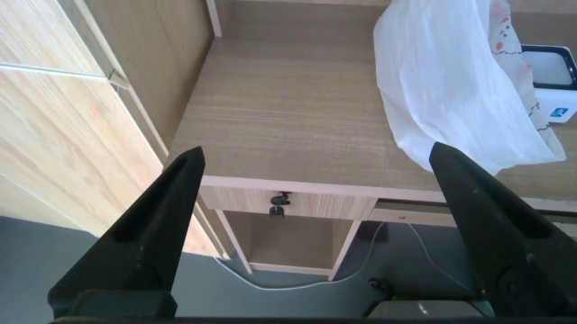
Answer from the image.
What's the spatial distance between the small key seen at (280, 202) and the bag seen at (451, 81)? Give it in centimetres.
Approximately 27.3 centimetres.
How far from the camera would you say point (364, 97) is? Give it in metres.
About 0.496 metres from the camera.
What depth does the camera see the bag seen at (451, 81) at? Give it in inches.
I'd estimate 13.8 inches.
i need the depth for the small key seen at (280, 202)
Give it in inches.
17.5 inches or so.
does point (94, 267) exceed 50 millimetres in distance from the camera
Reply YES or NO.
YES.
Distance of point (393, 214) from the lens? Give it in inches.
19.9 inches from the camera.
